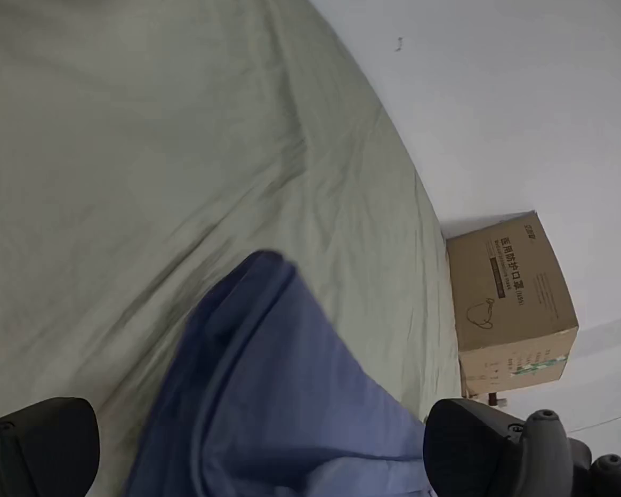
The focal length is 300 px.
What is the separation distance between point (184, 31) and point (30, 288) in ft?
0.803

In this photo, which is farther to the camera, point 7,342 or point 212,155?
point 212,155

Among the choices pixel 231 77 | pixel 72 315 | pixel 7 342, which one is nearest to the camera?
pixel 7 342

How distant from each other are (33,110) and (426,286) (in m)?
0.727

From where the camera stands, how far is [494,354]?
3.299ft

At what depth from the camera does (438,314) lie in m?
0.743

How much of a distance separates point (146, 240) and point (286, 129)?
0.693ft

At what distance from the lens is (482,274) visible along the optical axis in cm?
120.4

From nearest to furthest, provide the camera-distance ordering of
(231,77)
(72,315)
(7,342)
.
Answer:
(7,342)
(72,315)
(231,77)

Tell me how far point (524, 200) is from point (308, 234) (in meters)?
1.369

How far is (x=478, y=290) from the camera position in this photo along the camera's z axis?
116.7cm

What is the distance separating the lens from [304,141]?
33.0cm

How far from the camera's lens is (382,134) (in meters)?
0.762

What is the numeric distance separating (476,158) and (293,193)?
1.141 m

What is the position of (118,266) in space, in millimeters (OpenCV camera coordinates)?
(-88, 8, 120)

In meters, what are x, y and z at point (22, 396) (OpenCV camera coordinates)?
(-0.103, 0.055, 0.066)

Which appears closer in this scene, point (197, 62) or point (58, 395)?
point (58, 395)

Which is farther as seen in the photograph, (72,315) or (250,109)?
(250,109)

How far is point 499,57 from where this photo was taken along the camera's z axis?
2.628ft

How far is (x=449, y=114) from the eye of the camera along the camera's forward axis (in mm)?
1007

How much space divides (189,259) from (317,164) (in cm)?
22.0

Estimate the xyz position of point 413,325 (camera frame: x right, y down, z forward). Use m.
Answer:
(0.183, 0.131, 0.503)

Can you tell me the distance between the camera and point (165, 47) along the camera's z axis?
7.23 inches
